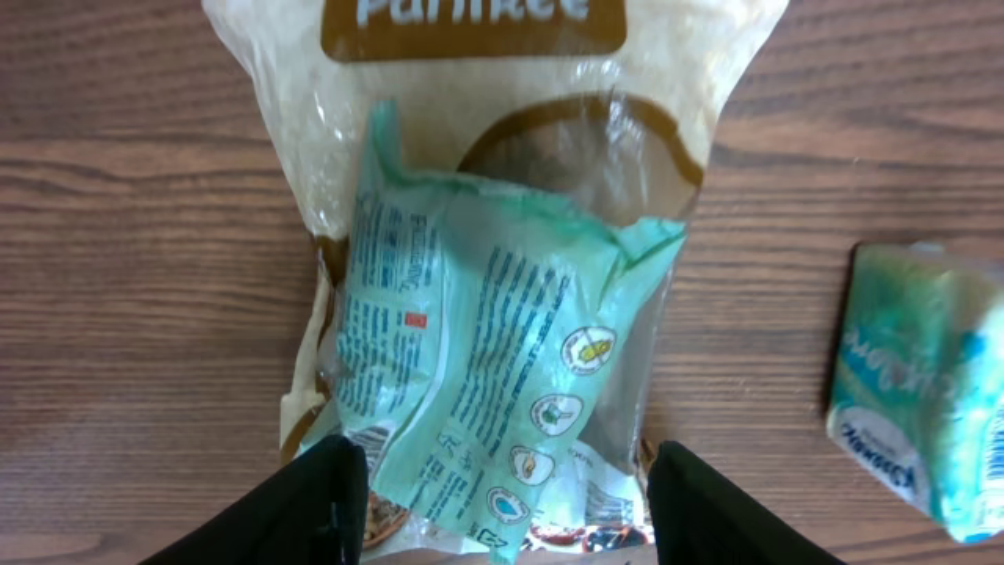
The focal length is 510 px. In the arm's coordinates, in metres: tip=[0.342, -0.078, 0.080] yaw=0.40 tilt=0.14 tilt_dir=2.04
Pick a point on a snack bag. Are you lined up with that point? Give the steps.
Snack bag: pixel (490, 61)
Where the gripper would land: (504, 302)
Gap right in the image ≈ -0.004 m
Gap up in the image ≈ 0.073 m
Image right, in the arm's axes = (cos(yaw), sin(yaw)) = (cos(0.40), sin(0.40)) = (0.921, 0.389)
Image up, in the arm's axes = (-sin(yaw), cos(yaw)) = (-0.389, 0.921)
Move = gap right × image right + gap up × image up = -0.004 × (0.921, 0.389) + 0.073 × (-0.389, 0.921) = (-0.032, 0.066) m
Goal = tip + move = (0.342, -0.078) + (-0.032, 0.066) = (0.310, -0.012) m
Length of the move = √((-0.032)² + 0.066²) = 0.073 m
Lined up (within 0.02 m)? 0.073 ≥ 0.02, so no
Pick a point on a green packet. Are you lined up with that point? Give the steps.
Green packet: pixel (915, 422)
Where the gripper would land: (504, 302)
Gap right in the image ≈ 0.123 m
Gap up in the image ≈ -0.023 m
Image right, in the arm's axes = (cos(yaw), sin(yaw)) = (cos(0.40), sin(0.40)) = (0.921, 0.389)
Image up, in the arm's axes = (-sin(yaw), cos(yaw)) = (-0.389, 0.921)
Move = gap right × image right + gap up × image up = 0.123 × (0.921, 0.389) + (-0.023) × (-0.389, 0.921) = (0.122, 0.027) m
Goal = tip + move = (0.342, -0.078) + (0.122, 0.027) = (0.464, -0.051) m
Length of the move = √(0.122² + 0.027²) = 0.125 m
Lined up (within 0.02 m)? 0.125 ≥ 0.02, so no
